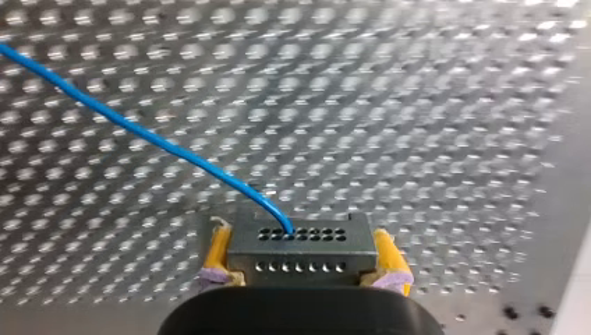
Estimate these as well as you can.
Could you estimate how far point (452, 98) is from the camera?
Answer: Roughly 27.3 centimetres.
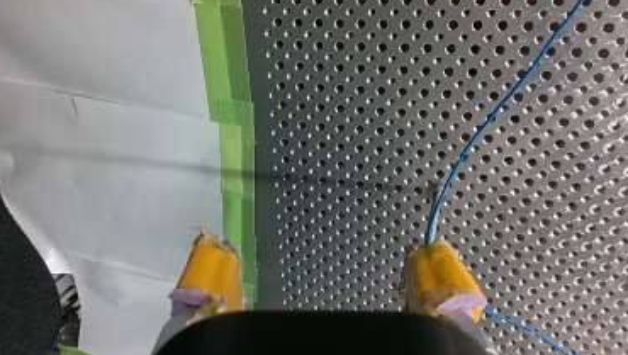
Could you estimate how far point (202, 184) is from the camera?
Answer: Roughly 59.2 centimetres.
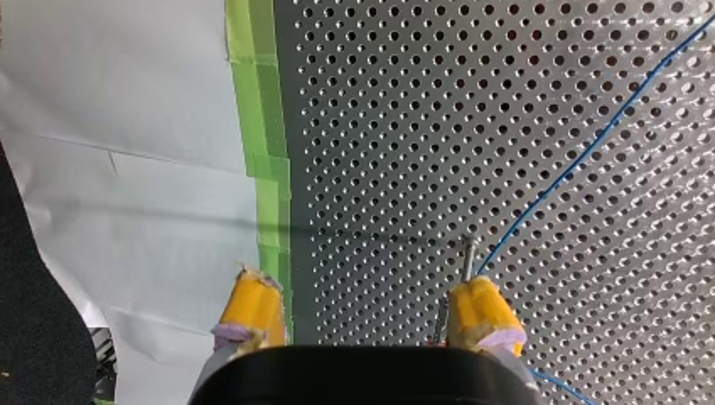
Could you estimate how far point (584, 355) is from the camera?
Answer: Roughly 52.8 centimetres.
